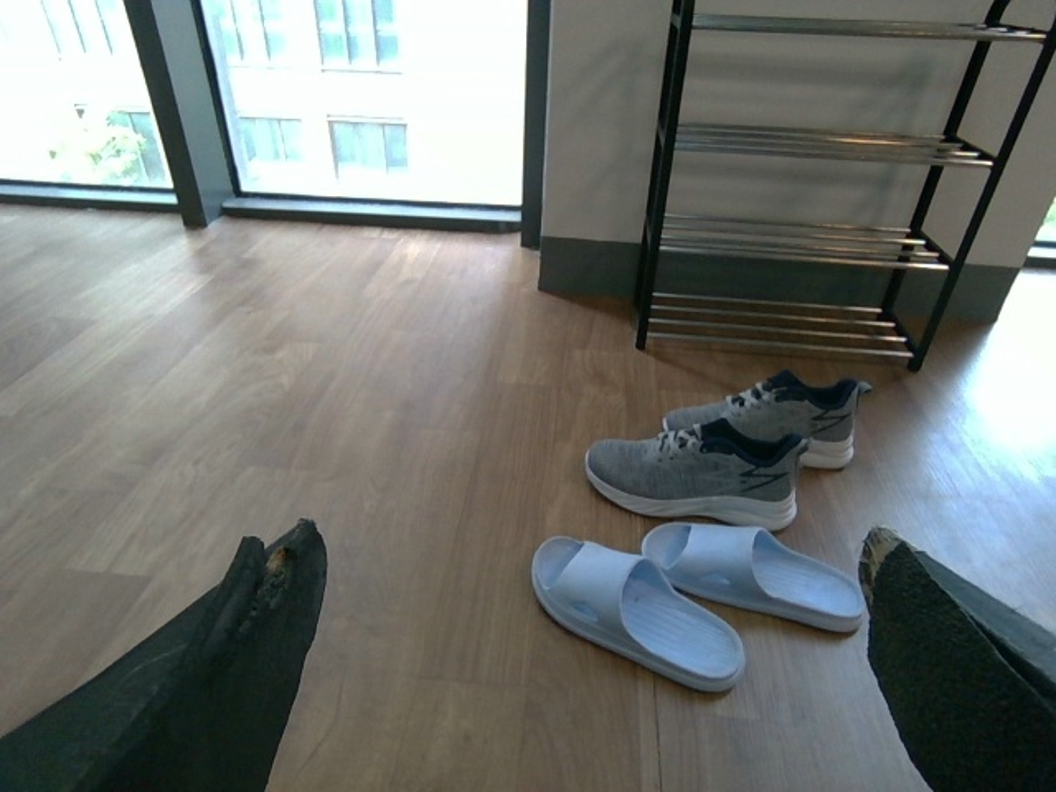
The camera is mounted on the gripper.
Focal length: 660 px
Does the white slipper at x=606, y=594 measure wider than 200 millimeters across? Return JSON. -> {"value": false}
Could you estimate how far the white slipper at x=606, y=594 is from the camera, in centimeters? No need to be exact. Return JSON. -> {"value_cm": 64}
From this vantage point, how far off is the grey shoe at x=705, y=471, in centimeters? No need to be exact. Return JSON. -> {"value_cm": 79}
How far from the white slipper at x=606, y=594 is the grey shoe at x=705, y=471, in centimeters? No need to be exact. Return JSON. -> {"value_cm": 23}
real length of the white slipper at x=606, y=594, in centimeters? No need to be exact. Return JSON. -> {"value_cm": 23}
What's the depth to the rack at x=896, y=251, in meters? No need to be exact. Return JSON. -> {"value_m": 1.23}
